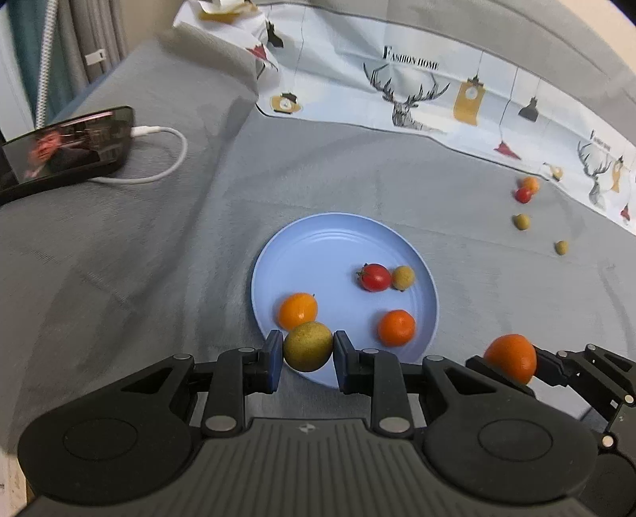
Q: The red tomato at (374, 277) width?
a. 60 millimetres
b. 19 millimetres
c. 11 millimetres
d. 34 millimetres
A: d
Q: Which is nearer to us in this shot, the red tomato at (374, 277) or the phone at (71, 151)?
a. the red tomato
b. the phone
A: b
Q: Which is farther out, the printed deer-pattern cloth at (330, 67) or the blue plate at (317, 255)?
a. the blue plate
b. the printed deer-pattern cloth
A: b
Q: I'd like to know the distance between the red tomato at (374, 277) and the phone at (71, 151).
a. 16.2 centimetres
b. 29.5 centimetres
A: b
